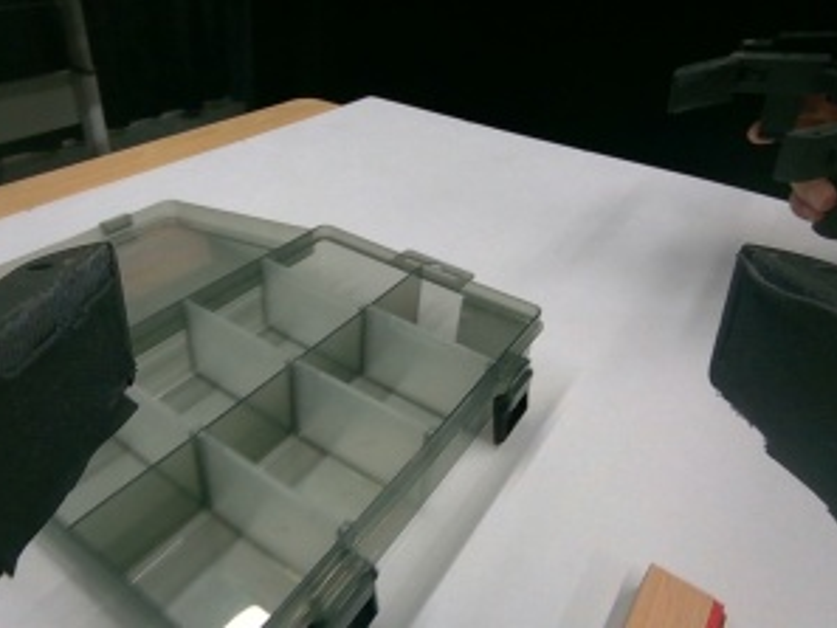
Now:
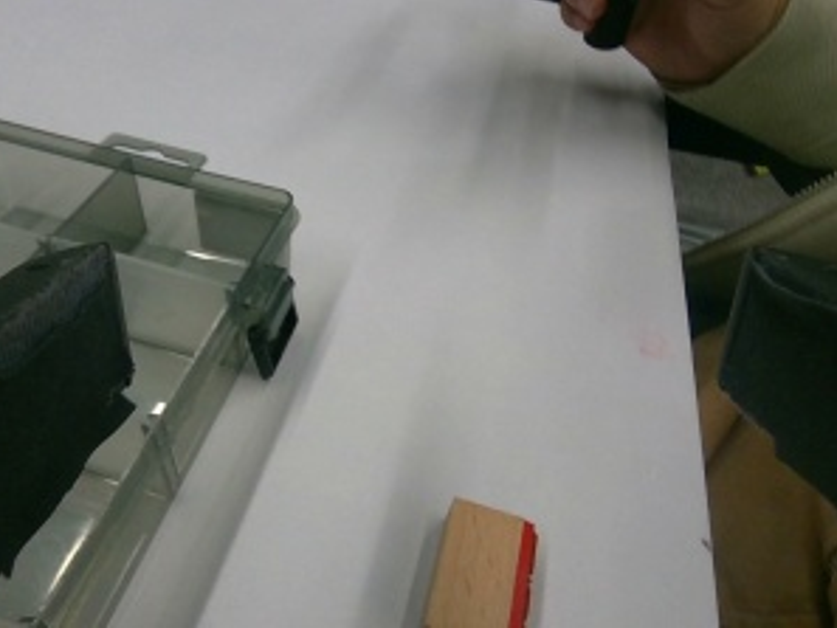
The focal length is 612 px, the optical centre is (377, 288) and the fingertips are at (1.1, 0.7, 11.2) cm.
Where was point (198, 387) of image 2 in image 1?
[449, 437]
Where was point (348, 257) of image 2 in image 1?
[571, 374]
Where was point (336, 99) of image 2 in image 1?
[572, 253]
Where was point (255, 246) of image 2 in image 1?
[504, 343]
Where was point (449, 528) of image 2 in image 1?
[643, 587]
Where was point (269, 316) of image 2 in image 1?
[512, 392]
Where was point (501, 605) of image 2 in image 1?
out of view
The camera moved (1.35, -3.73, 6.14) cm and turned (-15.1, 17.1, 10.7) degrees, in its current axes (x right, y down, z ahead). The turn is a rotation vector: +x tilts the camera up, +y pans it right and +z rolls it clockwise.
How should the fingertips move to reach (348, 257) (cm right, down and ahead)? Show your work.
In image 1: (571, 374)
Lens distortion: small
With the camera's turn undone = (571, 374) rotated by (15.1, -17.1, -10.7) degrees = (380, 192)
Parallax in y = 192 - 257 = -65 px
Pixels from centre = 192 - 288 = -96 px
Depth = (focal length · move down - pixels from centre · move ahead) / parallax = (612 · (-3.73) - (-96) · 6.14) / (-65) = (-2282.76 - (-589.44)) / (-65) = -1693.32 / (-65) = 26.1 cm
Right of the camera = (x - centre x) · depth / focal length = (348 - 377) · 26.1 / 612 = -1.2 cm
Down from the camera = (y - centre y) · depth / focal length = (257 - 288) · 26.1 / 612 = -1.3 cm
Offset = (right, down, depth) - fingertips = (-1.2, -1.3, 26.1) - (1.1, 0.7, 11.2) = (-2.3, -2.0, 14.9) cm
Is that point where the fingertips would close? no
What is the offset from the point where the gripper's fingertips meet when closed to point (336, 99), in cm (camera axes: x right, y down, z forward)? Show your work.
In image 1: (572, 253)
Lens distortion: small
With the camera's turn undone = (572, 253) rotated by (15.1, -17.1, -10.7) degrees = (363, 71)
Parallax in y = 71 - 99 = -28 px
Pixels from centre = 71 - 288 = -217 px
Depth = (focal length · move down - pixels from centre · move ahead) / parallax = (612 · (-3.73) - (-217) · 6.14) / (-28) = (-2282.76 - (-1332.38)) / (-28) = -950.38 / (-28) = 33.9 cm
Right of the camera = (x - centre x) · depth / focal length = (336 - 377) · 33.9 / 612 = -2.3 cm
Down from the camera = (y - centre y) · depth / focal length = (99 - 288) · 33.9 / 612 = -10.5 cm
Offset = (right, down, depth) - fingertips = (-2.3, -10.5, 33.9) - (1.1, 0.7, 11.2) = (-3.4, -11.2, 22.7) cm
Is that point where the fingertips would close? no
